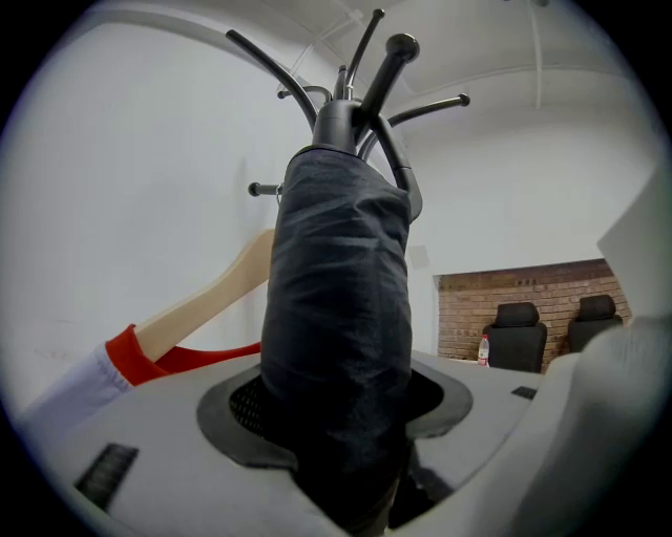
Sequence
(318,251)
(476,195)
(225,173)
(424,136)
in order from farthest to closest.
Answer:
(424,136) → (476,195) → (225,173) → (318,251)

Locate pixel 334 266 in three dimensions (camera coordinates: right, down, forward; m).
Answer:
(-0.001, 0.000, 0.059)

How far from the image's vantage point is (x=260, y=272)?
0.460 ft

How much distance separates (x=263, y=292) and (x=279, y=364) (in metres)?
0.369

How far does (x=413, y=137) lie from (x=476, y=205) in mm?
1258

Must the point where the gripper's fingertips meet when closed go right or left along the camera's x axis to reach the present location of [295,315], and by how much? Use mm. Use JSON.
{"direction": "left", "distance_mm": 24}

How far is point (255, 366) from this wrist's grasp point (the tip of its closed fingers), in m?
0.064

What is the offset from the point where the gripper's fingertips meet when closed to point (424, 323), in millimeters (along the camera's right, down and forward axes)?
(747, 425, 1107)

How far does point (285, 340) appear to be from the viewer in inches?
2.30

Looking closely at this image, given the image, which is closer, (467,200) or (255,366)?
(255,366)

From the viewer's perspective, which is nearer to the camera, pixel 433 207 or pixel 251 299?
pixel 251 299

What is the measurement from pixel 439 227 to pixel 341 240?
1613mm

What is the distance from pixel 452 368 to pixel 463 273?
5.072ft

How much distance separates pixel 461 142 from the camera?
119.4 centimetres

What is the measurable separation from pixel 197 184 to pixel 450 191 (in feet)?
6.028

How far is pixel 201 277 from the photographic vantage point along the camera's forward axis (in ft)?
0.940

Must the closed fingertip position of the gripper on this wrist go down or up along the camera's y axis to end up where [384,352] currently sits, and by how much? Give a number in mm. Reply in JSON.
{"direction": "up", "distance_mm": 18}

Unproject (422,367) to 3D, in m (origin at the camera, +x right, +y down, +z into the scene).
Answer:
(0.047, 0.054, 0.072)

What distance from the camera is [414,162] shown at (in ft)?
5.113

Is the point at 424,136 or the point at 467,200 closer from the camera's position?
the point at 467,200

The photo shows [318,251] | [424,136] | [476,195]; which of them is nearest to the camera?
[318,251]

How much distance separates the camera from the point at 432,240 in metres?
1.330

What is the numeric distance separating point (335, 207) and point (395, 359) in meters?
0.070

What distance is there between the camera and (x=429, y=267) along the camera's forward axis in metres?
1.312

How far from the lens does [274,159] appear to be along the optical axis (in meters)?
0.442

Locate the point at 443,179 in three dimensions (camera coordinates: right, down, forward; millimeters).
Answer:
(1095, -906, 1319)

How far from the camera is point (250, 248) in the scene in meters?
0.131
